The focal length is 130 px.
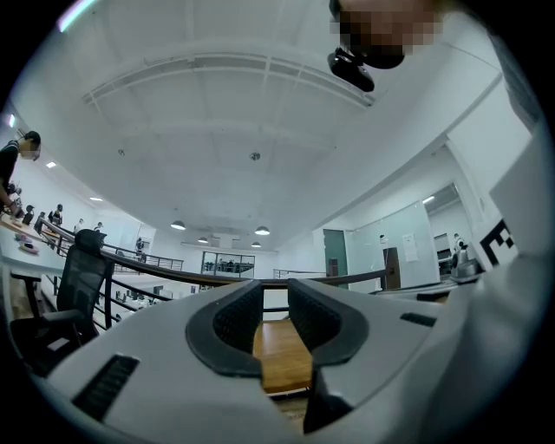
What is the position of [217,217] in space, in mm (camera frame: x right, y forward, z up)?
(-2648, 5603, 79)

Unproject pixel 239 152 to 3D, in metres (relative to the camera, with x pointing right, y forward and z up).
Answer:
(-0.828, 2.743, 1.524)

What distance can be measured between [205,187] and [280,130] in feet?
9.454

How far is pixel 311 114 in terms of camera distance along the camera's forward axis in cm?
193.4

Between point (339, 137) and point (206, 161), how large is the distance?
10.269 ft

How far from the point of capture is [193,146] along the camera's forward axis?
2.468 metres

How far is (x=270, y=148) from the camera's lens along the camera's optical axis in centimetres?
268.0

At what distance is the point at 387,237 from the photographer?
309.8cm

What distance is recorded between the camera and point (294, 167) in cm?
318.6

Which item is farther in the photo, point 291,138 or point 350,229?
point 350,229

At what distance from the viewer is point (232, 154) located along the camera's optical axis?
110.36 inches

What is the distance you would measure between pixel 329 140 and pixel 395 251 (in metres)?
2.384

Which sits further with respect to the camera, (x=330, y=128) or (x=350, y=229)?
(x=350, y=229)

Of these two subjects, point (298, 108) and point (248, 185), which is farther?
point (248, 185)

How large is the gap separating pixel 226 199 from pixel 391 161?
14.857ft

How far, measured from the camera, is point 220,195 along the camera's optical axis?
4241mm

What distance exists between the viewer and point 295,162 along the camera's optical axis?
3.036 meters

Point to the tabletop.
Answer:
(282, 355)
